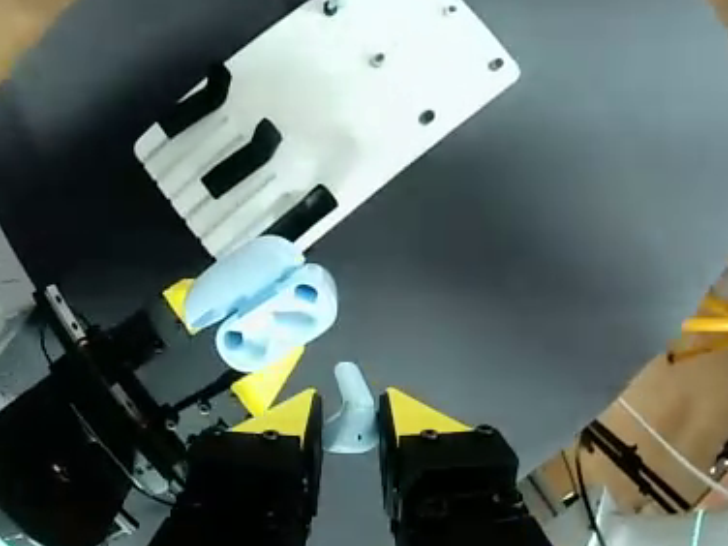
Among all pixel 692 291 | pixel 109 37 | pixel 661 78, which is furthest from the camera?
pixel 692 291

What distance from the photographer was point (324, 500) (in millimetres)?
359

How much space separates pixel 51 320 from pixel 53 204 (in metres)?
0.218

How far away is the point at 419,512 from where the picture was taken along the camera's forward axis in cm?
6.8

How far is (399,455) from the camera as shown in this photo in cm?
8.3

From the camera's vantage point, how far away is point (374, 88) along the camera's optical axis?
0.299 m

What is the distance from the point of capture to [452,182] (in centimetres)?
32.0

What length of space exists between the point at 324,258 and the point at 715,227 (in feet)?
1.486

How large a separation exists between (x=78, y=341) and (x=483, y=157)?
310 millimetres

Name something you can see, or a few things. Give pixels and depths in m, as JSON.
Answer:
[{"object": "little blue earbud", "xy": [351, 428], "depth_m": 0.099}]

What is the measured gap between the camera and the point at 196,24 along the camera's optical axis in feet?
0.929

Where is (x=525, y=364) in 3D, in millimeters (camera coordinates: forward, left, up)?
(351, -148, -86)

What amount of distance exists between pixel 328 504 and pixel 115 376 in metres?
0.283

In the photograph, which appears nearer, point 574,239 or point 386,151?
point 386,151

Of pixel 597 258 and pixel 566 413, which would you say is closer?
pixel 597 258

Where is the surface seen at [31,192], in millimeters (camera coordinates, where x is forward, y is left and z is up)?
(292, 319, 71)

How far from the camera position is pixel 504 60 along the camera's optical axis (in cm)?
30.2

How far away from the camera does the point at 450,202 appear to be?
1.059 feet
